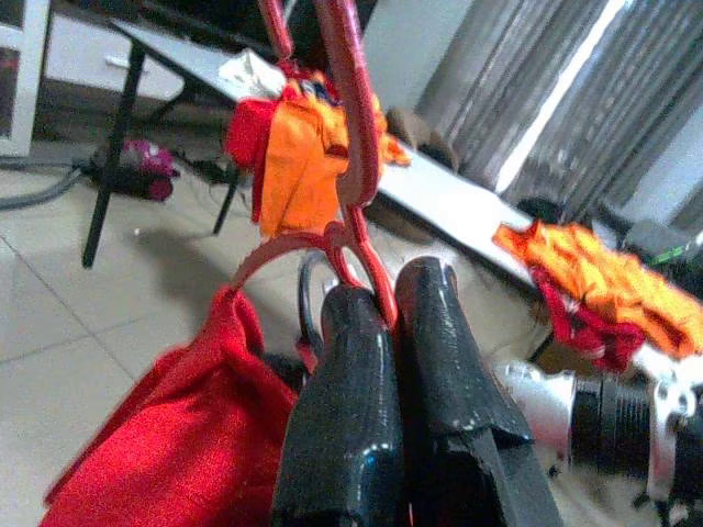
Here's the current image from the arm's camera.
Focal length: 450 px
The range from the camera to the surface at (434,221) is 91.3 centimeters.
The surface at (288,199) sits 91.1 centimeters from the camera.
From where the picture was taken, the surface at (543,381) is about 30.0 centimeters away.
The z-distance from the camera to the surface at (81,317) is 117.0 centimeters.
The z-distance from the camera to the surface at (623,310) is 78.8 centimeters.
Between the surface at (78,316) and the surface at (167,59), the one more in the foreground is the surface at (167,59).
